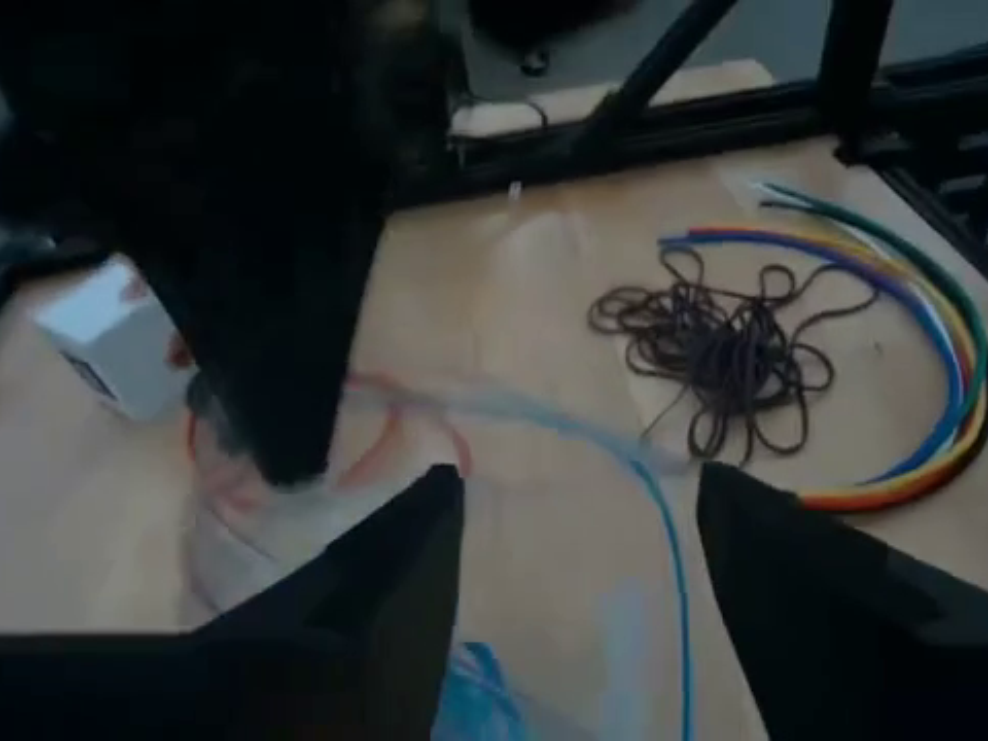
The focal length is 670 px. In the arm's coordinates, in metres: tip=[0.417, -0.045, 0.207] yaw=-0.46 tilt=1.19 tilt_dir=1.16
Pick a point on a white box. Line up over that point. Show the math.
White box: pixel (106, 326)
Spot straight below the gripper: below the picture
Error right in the picture ≈ -0.278 m
Error up in the picture ≈ 0.238 m
Picture right, in the arm's axes = (cos(yaw), sin(yaw)) = (cos(-0.46), sin(-0.46)) = (0.896, -0.444)
Picture up, in the arm's axes = (-sin(yaw), cos(yaw)) = (0.444, 0.896)
Move = error right * picture right + error up * picture up = -0.278 * (0.896, -0.444) + 0.238 * (0.444, 0.896) = (-0.143, 0.337) m
New position = tip + move = (0.417, -0.045) + (-0.143, 0.337) = (0.274, 0.292) m
Distance to move = sqrt((-0.143)^2 + 0.337^2) = 0.366 m
Lined up already (within 0.02 m)? 0.366 >= 0.02, so no
